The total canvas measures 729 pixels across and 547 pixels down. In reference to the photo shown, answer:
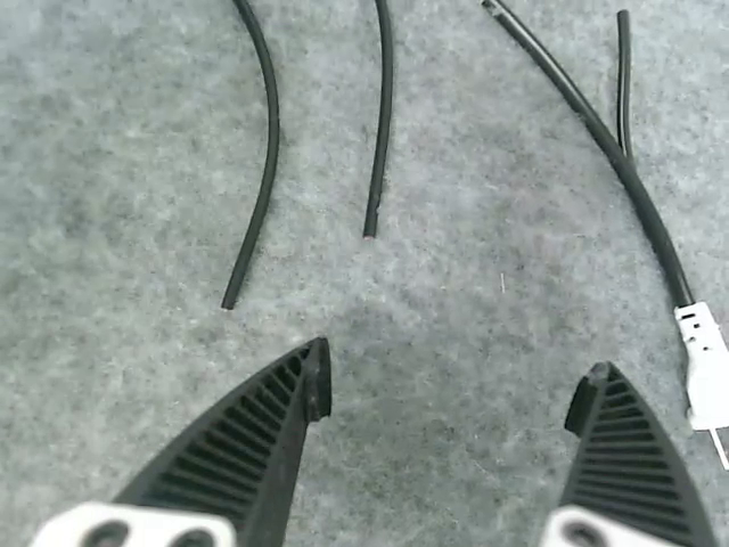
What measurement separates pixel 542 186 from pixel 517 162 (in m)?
0.012

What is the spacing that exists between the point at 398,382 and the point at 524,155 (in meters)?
0.090

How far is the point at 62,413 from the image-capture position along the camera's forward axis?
135 millimetres

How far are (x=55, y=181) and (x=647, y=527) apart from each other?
0.529 feet

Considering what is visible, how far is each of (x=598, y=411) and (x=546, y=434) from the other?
6.1 cm

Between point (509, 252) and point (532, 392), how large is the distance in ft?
0.150

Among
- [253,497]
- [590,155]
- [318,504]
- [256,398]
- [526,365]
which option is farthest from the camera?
[590,155]

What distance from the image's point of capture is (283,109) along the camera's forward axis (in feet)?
0.540

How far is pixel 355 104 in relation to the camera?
0.170 m

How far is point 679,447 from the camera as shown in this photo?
171 mm

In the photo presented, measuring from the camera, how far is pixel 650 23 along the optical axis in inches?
8.03

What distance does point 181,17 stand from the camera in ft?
0.537

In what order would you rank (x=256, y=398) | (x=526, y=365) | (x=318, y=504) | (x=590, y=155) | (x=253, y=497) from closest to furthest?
(x=253, y=497) < (x=256, y=398) < (x=318, y=504) < (x=526, y=365) < (x=590, y=155)

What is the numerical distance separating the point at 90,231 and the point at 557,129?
6.13 inches

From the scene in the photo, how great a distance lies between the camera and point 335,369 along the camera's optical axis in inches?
5.97

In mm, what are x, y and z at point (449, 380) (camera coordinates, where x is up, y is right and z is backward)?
(-33, 23, -158)

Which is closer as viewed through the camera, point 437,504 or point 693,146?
point 437,504

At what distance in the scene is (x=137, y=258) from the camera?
14.6cm

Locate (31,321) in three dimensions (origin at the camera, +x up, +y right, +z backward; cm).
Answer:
(-1.3, -9.2, -13.8)

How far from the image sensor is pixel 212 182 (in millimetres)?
155

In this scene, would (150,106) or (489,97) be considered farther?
(489,97)

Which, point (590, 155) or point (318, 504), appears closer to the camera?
point (318, 504)

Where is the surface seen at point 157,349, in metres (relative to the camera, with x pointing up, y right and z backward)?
(-0.021, -0.060, -0.143)
